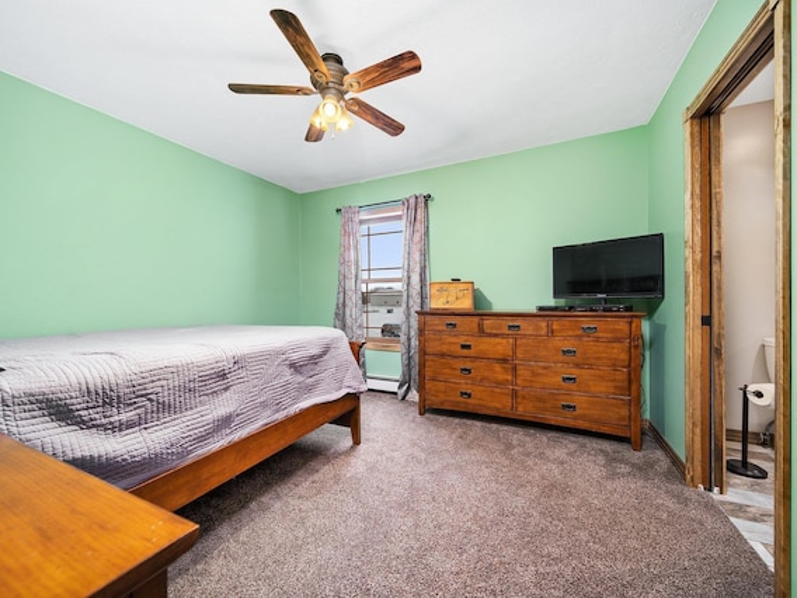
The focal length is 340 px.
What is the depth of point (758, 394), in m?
2.02
